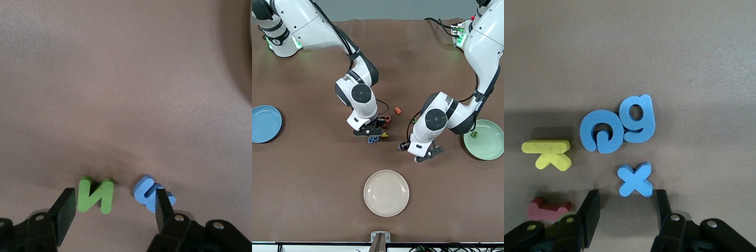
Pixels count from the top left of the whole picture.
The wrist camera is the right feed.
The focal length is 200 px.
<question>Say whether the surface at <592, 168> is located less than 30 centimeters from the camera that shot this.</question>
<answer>Yes.</answer>
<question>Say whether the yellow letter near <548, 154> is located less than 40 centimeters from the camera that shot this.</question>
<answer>Yes.</answer>
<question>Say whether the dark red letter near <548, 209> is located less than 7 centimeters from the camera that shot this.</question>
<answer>No.</answer>
